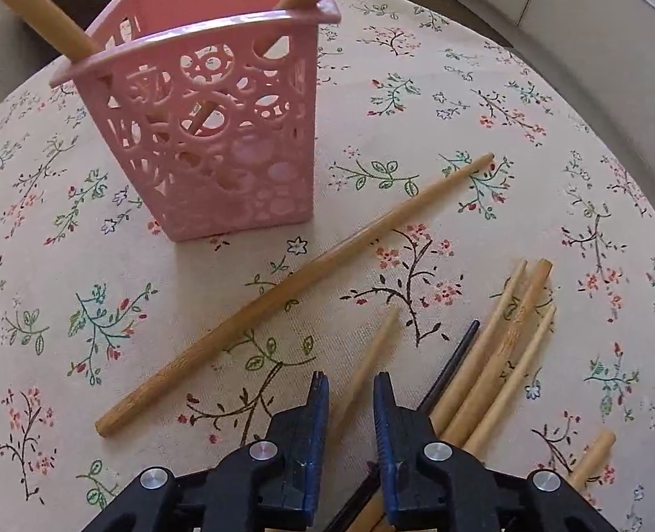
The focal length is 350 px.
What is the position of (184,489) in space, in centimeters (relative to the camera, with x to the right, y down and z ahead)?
(-3.6, 5.2, 6.8)

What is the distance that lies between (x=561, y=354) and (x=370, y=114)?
0.164 m

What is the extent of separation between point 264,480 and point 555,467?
0.124 meters

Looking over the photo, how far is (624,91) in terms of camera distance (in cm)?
46.3

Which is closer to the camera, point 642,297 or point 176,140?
point 176,140

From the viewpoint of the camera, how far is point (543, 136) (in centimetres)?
19.9

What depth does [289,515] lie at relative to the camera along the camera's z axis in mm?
61

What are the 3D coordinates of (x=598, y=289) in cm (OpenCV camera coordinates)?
(14.3, 0.9, 14.8)

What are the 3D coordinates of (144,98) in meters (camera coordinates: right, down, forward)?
(-0.051, -0.047, 0.080)

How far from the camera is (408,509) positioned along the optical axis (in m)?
0.060

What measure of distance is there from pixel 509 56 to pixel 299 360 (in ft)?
1.026

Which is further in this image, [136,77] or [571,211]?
[571,211]

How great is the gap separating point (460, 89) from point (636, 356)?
0.203 metres

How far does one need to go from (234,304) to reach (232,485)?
8.4 cm

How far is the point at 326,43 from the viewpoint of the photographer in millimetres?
232

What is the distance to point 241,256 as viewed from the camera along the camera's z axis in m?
0.151

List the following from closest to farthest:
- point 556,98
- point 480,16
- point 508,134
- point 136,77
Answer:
point 136,77, point 508,134, point 556,98, point 480,16

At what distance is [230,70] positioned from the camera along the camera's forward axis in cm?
8.0

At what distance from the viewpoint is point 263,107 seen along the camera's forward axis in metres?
0.095

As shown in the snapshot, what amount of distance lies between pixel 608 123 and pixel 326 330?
810mm

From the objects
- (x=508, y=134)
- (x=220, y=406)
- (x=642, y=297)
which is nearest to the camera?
(x=220, y=406)

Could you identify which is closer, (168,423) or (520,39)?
(168,423)

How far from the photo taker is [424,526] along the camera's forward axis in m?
0.060
